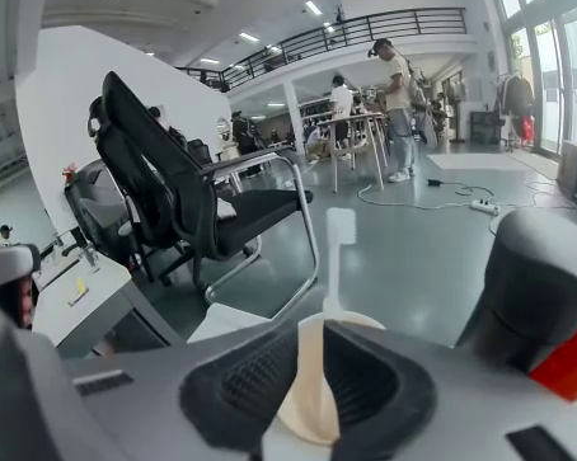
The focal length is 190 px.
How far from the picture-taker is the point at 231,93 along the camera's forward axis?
216.77 inches

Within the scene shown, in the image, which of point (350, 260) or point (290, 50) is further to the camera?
point (290, 50)

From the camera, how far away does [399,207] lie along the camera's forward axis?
54.55 inches

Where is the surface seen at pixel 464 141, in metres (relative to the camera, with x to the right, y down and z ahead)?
(4.267, -2.203, 3.285)

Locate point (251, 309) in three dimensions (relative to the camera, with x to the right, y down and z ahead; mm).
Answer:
(-187, 384, 900)

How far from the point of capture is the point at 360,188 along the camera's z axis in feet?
6.462

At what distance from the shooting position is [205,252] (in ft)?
1.926

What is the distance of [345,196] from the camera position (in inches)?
74.53

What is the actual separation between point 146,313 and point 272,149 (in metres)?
0.698

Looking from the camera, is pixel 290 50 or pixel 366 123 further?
pixel 290 50

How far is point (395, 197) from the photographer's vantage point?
5.117ft

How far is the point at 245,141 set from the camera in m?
3.792

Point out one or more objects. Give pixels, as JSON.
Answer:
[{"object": "white toothbrush", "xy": [337, 248]}, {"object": "cream cup", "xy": [309, 394]}]

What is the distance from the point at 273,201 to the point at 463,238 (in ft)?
3.603

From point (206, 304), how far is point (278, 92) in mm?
6339

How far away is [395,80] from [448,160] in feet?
5.437

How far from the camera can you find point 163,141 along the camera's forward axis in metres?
0.435

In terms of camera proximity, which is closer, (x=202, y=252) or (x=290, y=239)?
(x=202, y=252)
